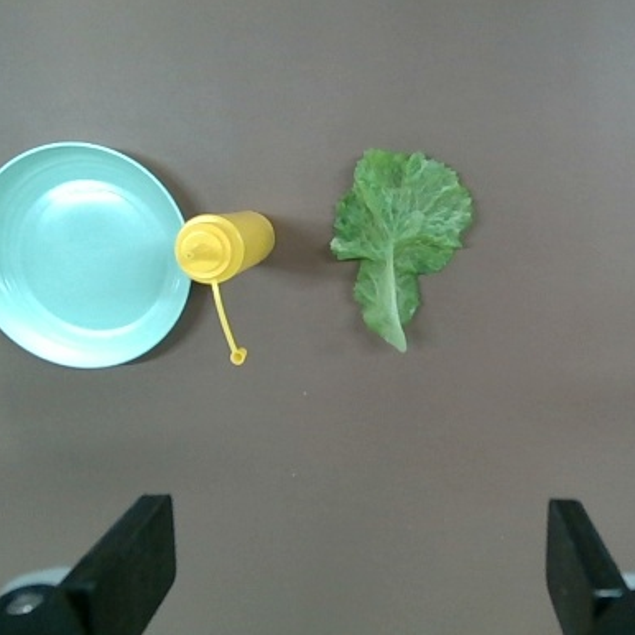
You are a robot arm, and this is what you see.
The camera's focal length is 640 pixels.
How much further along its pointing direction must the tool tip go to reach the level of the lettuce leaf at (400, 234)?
approx. 39.6 centimeters

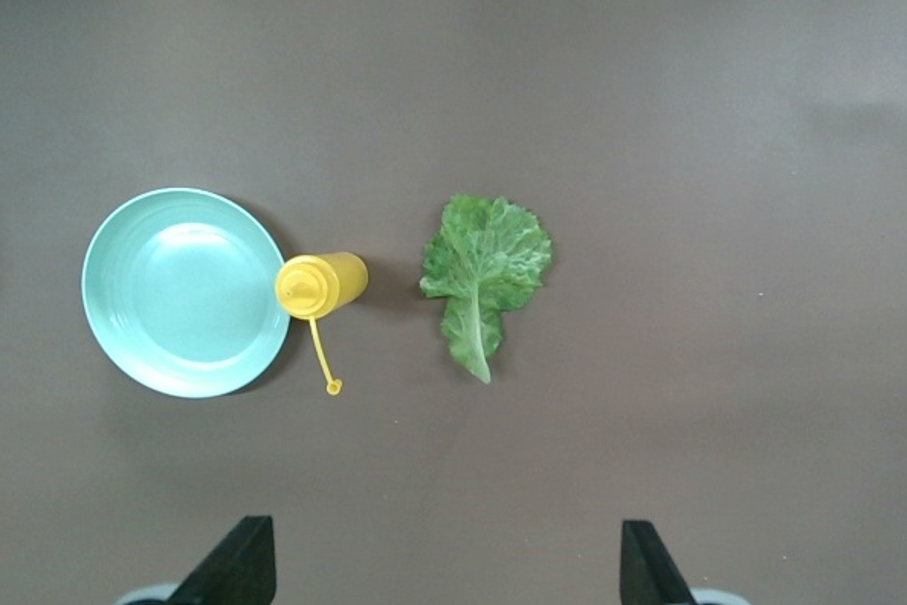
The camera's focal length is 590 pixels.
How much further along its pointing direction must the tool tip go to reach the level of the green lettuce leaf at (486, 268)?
approx. 39.6 centimeters

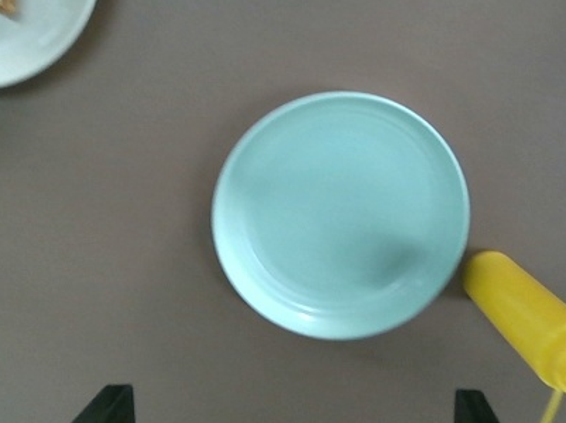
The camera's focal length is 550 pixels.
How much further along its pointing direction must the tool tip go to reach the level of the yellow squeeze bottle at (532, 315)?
approx. 20.1 centimeters

